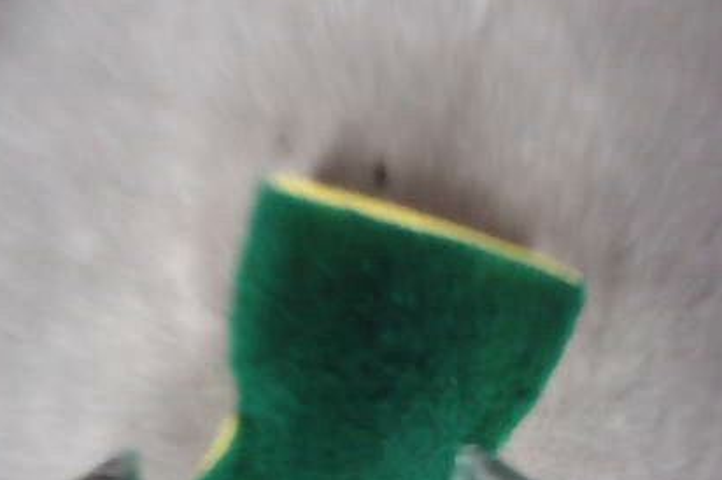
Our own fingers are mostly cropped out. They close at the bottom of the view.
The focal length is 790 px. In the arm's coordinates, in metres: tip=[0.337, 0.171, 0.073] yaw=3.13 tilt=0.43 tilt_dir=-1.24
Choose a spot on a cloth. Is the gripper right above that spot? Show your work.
Cloth: at (367, 445)
Going straight down, the gripper lands at: (318, 454)
Offset right in the picture ~ 0.010 m
Offset up in the picture ~ 0.002 m
Picture right, in the arm's axes = (cos(yaw), sin(yaw)) = (cos(3.13), sin(3.13)) = (-1.000, 0.012)
Picture up, in the arm's axes = (-sin(yaw), cos(yaw)) = (-0.012, -1.000)
Move = offset right * picture right + offset up * picture up = 0.010 * (-1.000, 0.012) + 0.002 * (-0.012, -1.000) = (-0.010, -0.002) m
New position = tip + move = (0.337, 0.171) + (-0.010, -0.002) = (0.327, 0.169) m
Length of the move = sqrt((-0.010)**2 + (-0.002)**2) = 0.010 m
Lined up (within 0.02 m)? 0.010 < 0.02, so yes
